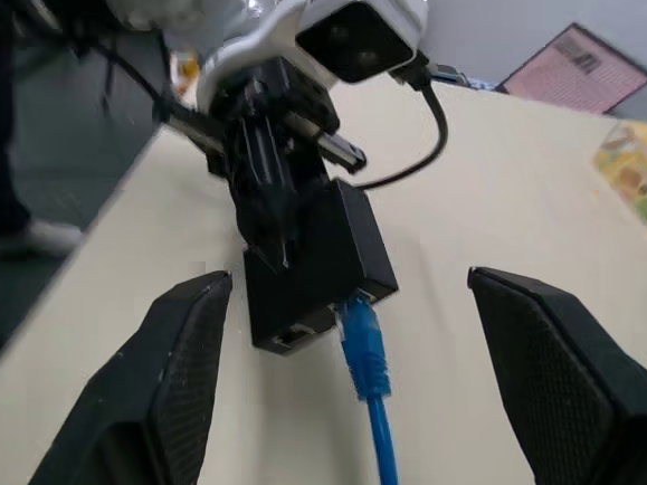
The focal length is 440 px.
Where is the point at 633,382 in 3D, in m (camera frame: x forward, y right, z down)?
(0.062, 0.043, 0.019)

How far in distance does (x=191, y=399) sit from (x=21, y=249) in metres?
1.028

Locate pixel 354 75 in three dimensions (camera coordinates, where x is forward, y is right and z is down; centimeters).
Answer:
(18.5, 1.3, -7.0)

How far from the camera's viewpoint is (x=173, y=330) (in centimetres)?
7.0

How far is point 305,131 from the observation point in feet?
0.663

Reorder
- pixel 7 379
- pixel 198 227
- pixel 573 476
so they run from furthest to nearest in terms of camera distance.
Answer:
pixel 198 227 > pixel 7 379 > pixel 573 476

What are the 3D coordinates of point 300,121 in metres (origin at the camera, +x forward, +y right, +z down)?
(0.196, -0.011, -0.054)

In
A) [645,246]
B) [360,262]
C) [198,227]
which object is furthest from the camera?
[645,246]

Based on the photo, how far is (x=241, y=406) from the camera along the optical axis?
0.211 meters

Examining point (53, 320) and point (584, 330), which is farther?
point (53, 320)

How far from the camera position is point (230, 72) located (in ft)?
0.650

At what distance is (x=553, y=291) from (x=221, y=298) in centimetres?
6.4

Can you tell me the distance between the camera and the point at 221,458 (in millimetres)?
192

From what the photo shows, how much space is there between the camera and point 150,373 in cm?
6.2

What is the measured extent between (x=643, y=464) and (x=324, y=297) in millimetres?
108

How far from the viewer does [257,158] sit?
0.559 feet

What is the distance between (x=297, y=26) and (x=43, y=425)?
0.197 m

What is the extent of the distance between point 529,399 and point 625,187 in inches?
20.49

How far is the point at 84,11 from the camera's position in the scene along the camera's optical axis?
242mm

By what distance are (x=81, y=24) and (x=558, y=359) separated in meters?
0.285

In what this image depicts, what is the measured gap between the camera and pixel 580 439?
0.064 meters

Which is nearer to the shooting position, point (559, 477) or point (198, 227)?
point (559, 477)

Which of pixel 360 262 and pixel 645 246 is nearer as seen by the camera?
pixel 360 262
